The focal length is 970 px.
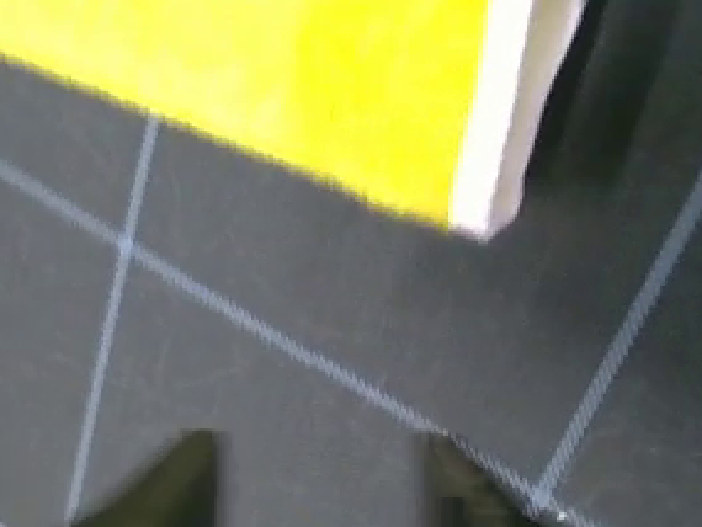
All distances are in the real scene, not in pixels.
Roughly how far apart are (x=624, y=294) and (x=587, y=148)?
0.026 m

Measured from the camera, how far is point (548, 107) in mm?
166

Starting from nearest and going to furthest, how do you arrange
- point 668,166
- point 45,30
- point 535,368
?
point 668,166 < point 535,368 < point 45,30

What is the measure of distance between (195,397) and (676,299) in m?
0.114

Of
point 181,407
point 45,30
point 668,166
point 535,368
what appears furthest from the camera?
point 181,407

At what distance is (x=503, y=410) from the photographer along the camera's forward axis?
184mm

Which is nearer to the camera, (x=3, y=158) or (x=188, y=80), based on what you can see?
(x=188, y=80)

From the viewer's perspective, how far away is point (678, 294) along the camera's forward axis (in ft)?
0.533

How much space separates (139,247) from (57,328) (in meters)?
0.039

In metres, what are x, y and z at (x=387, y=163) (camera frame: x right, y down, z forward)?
(0.006, -0.016, 0.164)

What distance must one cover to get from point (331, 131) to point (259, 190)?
0.121ft

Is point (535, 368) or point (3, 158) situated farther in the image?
point (3, 158)

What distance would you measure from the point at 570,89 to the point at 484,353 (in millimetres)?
51

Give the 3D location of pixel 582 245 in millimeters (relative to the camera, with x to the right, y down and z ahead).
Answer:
(40, -3, 169)

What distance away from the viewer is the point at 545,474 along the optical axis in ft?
0.600

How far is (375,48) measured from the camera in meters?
0.162

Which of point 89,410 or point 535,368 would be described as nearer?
point 535,368

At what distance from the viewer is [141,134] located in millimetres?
214

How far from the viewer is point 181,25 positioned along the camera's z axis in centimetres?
18.1

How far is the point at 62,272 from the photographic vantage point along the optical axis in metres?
0.238

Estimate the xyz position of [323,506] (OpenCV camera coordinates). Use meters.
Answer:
(-0.006, 0.055, 0.213)

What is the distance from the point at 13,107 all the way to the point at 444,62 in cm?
12.3

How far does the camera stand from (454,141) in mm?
155
